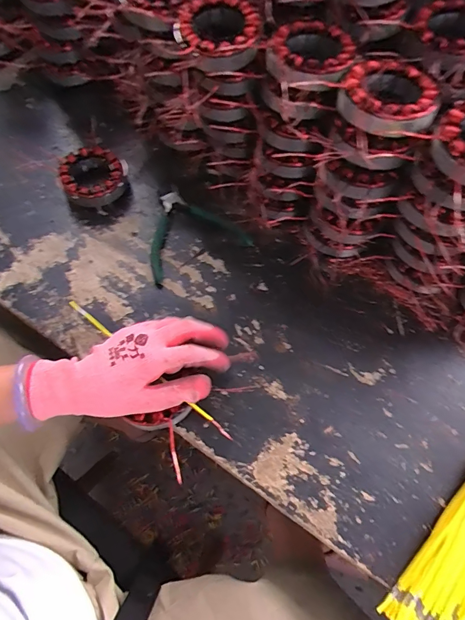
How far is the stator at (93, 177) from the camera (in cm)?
52.0
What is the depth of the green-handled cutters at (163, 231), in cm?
49.7
